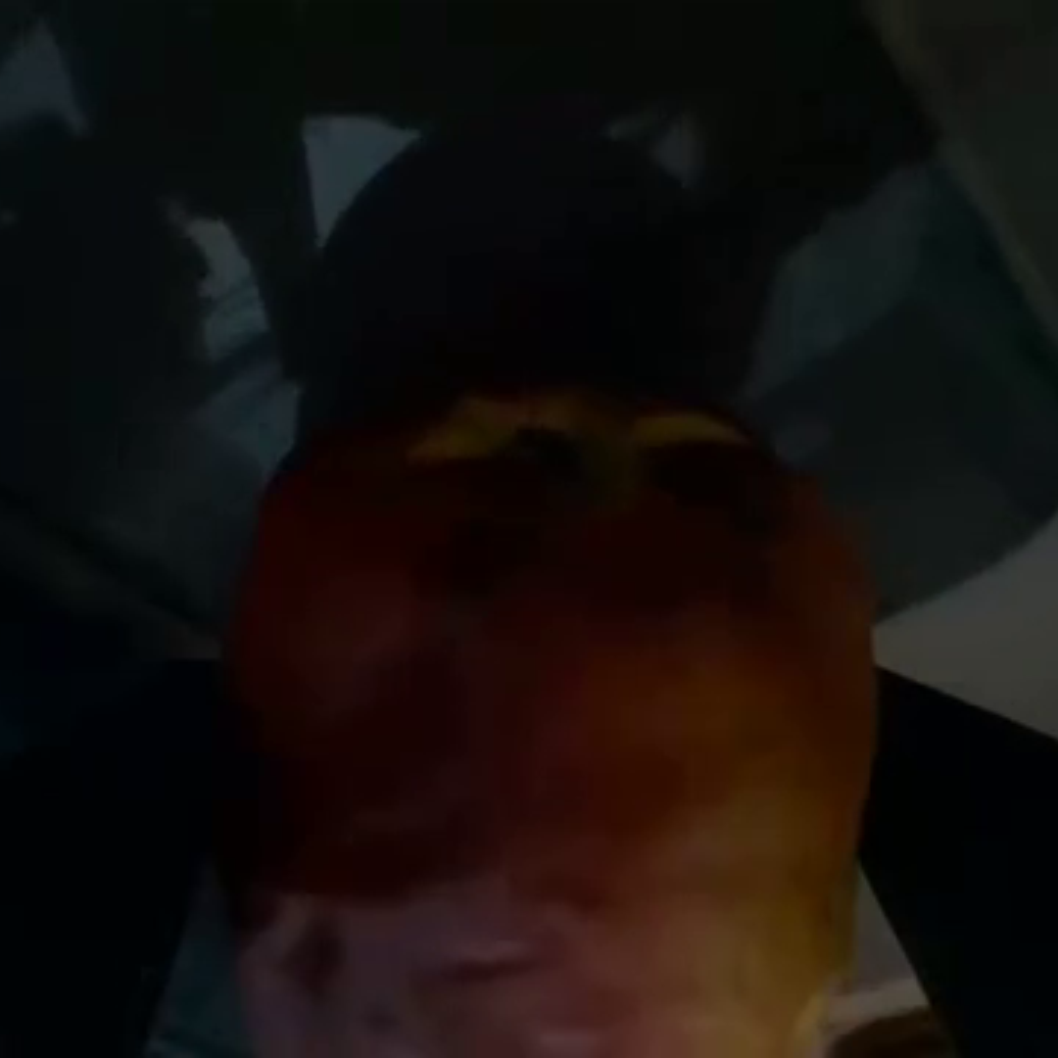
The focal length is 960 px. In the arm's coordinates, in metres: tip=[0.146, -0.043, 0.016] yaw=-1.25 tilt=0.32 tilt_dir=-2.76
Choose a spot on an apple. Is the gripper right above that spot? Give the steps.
Apple: at (551, 733)
Spot straight below the gripper: (519, 520)
Error right in the picture ≈ -0.003 m
Error up in the picture ≈ 0.024 m (measured parallel to the ground, though from here the point appears below the landing spot)
Picture right, in the arm's axes = (cos(yaw), sin(yaw)) = (cos(-1.25), sin(-1.25)) = (0.315, -0.949)
Picture up, in the arm's axes = (-sin(yaw), cos(yaw)) = (0.949, 0.315)
Move = error right * picture right + error up * picture up = -0.003 * (0.315, -0.949) + 0.024 * (0.949, 0.315) = (0.022, 0.010) m
New position = tip + move = (0.146, -0.043) + (0.022, 0.010) = (0.168, -0.033) m
Length of the move = sqrt(0.022^2 + 0.010^2) = 0.024 m
Lined up (within 0.02 m)? 0.024 >= 0.02, so no
